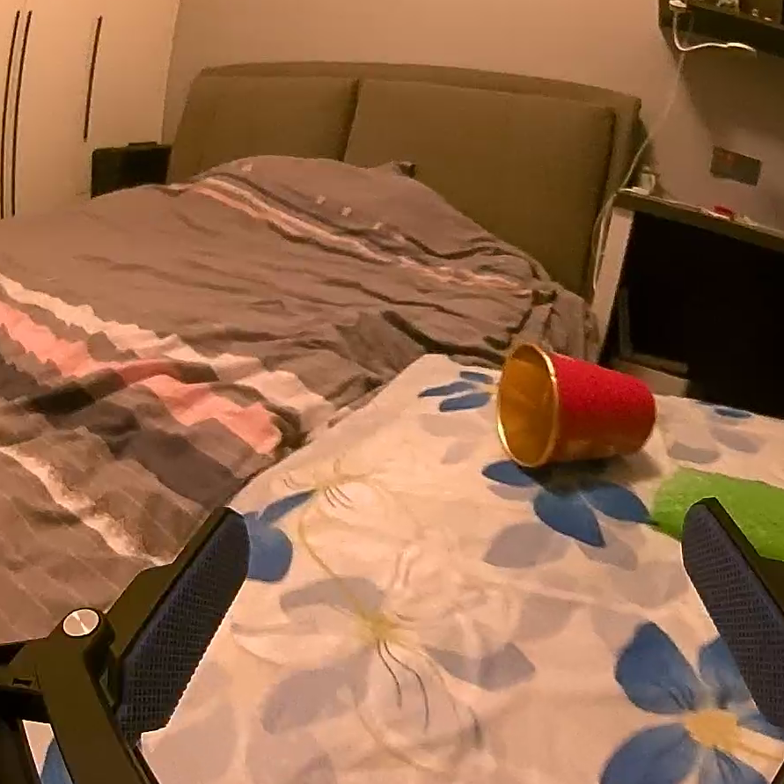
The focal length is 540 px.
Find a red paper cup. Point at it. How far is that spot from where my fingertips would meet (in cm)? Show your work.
Where the fingertips would meet: at (465, 503), depth ≈ 13.1 cm
Red paper cup: at (575, 413), depth ≈ 29.1 cm
Ahead = object depth − fingertip depth = 29.1 − 13.1 = 16.0 cm
Right of the fingertips ≈ 6.0 cm
Down from the fingertips ≈ -0.8 cm
Distance = √(ahead² + right² + down²) = √(16.0² + 6.0² + (-0.8)²) = 17.1 cm
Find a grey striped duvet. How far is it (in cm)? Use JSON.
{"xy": [76, 348], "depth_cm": 58.8}
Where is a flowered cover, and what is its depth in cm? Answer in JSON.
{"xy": [436, 682], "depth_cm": 17.0}
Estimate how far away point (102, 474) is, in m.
0.397
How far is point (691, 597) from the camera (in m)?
0.224
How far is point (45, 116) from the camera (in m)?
1.601
